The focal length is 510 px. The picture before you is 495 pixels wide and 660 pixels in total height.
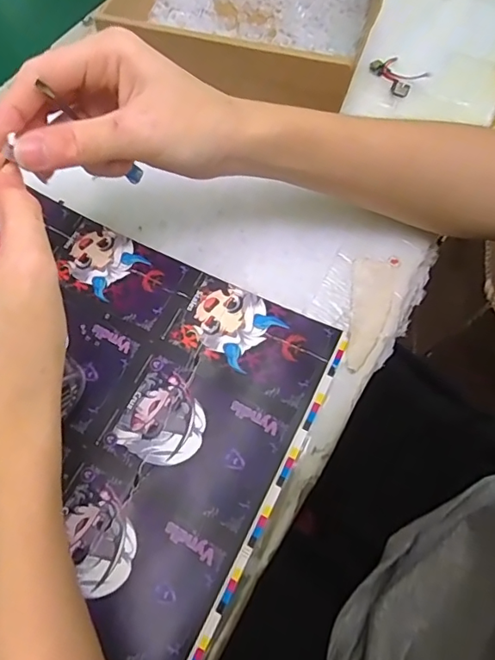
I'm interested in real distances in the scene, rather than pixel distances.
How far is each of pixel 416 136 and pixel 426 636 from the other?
325 mm

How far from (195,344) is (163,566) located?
11.0 centimetres

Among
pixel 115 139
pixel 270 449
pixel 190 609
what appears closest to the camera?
pixel 115 139

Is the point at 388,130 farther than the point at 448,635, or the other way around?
the point at 448,635

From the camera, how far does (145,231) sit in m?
0.313

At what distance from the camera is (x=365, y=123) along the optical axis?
269 millimetres

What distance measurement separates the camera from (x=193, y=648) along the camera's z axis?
23.4 cm

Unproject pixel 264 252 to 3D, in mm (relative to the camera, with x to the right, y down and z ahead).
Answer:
(9, -48, 310)

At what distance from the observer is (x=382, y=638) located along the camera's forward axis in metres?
0.385

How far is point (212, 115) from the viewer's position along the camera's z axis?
0.713ft

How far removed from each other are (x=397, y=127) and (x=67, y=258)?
205 mm

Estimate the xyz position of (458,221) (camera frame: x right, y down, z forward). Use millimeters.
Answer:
(119, -65, 311)

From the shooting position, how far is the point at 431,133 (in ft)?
0.935

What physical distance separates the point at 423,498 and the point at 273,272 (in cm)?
32.1

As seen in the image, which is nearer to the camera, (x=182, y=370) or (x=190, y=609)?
(x=190, y=609)

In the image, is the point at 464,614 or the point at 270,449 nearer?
the point at 270,449

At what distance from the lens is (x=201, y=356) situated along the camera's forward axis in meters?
0.282

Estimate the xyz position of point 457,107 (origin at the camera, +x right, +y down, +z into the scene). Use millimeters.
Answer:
(149, -164, 380)

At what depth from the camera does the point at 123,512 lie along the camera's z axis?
252 millimetres

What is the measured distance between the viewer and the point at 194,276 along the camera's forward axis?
0.299 m

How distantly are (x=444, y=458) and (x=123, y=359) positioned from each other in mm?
370

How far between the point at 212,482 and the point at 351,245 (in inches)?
6.42

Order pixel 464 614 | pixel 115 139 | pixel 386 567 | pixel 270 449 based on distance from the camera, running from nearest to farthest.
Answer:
pixel 115 139 → pixel 270 449 → pixel 464 614 → pixel 386 567
